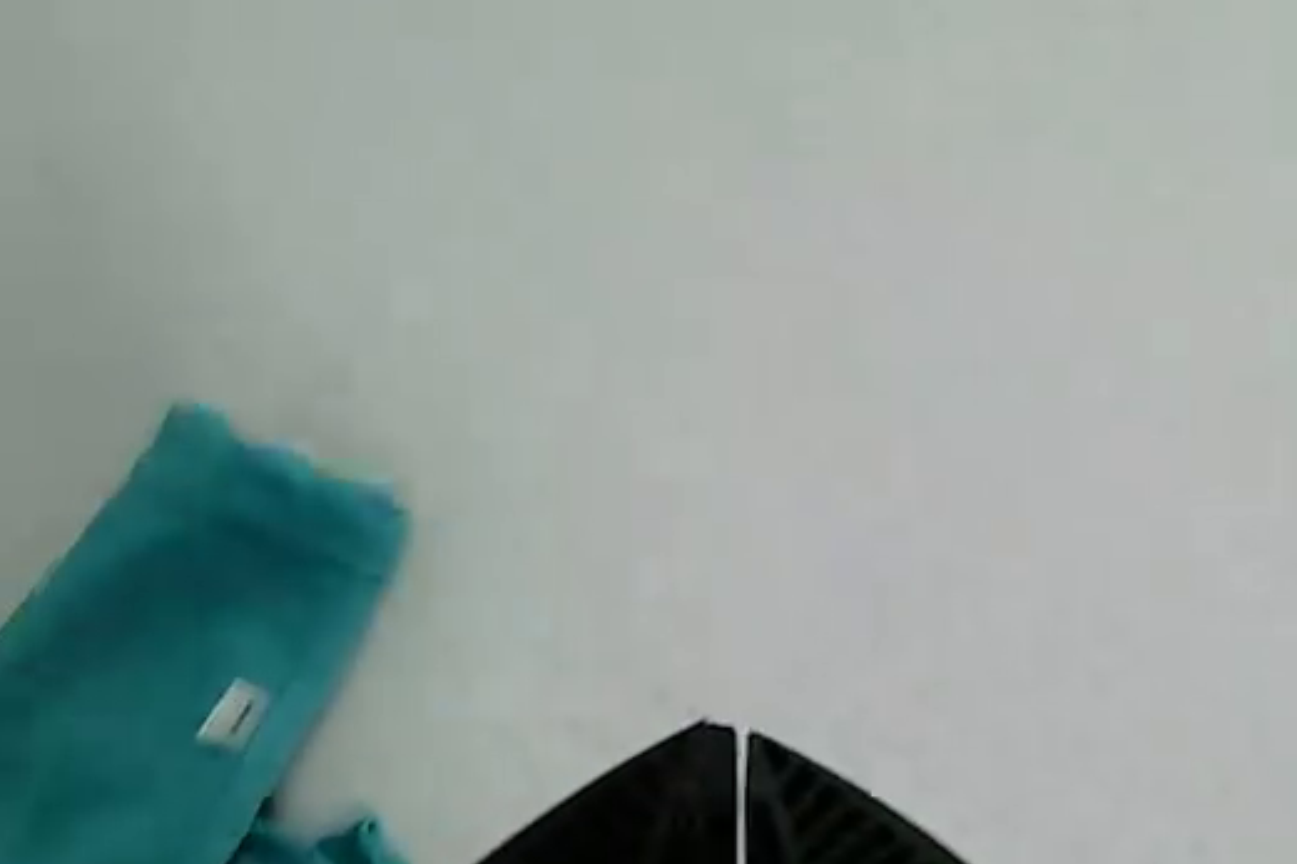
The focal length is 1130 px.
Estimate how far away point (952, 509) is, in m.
0.24
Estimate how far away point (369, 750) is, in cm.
26.5
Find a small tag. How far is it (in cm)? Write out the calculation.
Pixel: (235, 715)
Edges: (217, 746), (252, 686)
Size in pixels = sqrt((252 - 217)^2 + (746 - 686)^2) = 69 px
Actual size ≈ 1.5 cm
Distance = focal length * actual size / size in pixels = 1130 * 1.5 / 69 = 24.6 cm
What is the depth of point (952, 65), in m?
0.21
